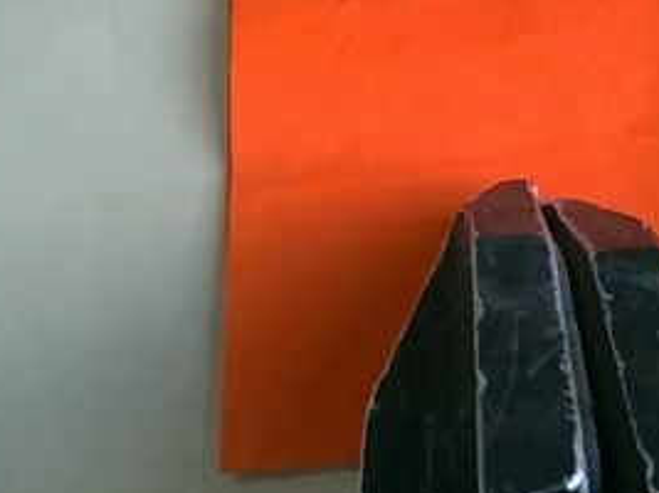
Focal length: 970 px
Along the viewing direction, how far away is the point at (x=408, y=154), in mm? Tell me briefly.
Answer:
Close to 113mm.
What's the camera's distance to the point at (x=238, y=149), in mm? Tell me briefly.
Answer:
117mm from the camera.
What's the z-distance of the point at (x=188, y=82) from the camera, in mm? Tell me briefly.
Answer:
124mm or so.
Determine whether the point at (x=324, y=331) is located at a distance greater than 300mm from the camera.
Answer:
Nope.
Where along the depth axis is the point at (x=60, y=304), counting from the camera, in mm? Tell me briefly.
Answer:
Roughly 114mm.
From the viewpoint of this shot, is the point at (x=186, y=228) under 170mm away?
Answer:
Yep.
